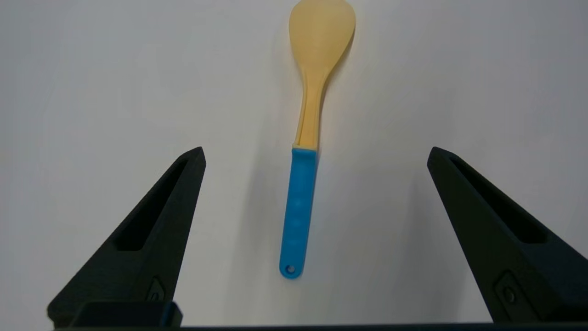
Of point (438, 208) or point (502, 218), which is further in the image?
point (438, 208)

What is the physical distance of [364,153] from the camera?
185 millimetres

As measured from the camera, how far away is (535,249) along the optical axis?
0.072 metres

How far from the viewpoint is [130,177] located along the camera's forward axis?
20.0cm

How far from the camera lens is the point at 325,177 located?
186mm

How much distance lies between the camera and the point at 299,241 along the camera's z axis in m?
0.174

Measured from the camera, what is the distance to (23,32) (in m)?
0.218

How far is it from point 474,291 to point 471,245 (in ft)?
0.341

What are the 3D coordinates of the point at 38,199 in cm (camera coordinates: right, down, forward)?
(-18.2, 2.1, 20.6)

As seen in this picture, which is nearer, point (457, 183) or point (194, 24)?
point (457, 183)

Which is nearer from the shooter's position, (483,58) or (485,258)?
(485,258)

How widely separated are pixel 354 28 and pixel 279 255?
14.9cm

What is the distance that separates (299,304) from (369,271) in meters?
0.048

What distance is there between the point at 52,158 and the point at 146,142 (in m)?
0.071

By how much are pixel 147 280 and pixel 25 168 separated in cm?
21.2

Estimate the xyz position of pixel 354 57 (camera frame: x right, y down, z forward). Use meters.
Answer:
(0.036, -0.072, 0.190)

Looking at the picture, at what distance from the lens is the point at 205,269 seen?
0.190m

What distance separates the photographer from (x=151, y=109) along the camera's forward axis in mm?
202

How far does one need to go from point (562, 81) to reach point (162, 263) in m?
0.229

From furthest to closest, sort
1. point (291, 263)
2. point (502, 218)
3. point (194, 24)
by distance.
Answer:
point (194, 24), point (291, 263), point (502, 218)

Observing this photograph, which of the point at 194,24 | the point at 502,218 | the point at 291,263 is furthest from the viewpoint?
the point at 194,24

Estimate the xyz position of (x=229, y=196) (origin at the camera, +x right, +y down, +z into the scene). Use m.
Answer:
(-0.044, 0.018, 0.192)

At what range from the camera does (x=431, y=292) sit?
0.174m
